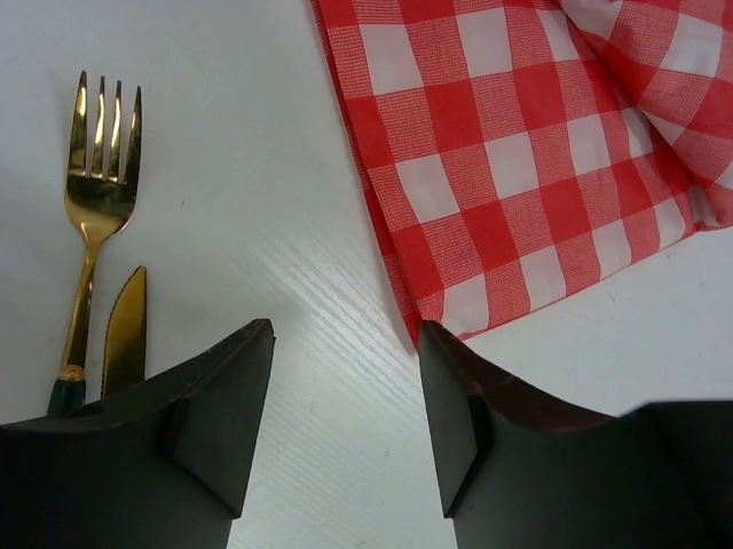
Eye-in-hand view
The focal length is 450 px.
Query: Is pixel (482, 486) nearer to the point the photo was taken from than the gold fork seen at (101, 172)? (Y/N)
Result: Y.
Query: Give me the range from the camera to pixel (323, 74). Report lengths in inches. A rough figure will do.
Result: 8 inches.
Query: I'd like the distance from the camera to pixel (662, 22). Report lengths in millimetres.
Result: 238 millimetres.
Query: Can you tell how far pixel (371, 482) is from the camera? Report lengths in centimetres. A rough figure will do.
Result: 22 centimetres.
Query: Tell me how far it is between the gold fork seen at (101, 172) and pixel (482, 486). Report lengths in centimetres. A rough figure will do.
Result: 17 centimetres.
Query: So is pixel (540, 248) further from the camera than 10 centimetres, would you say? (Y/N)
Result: Y.
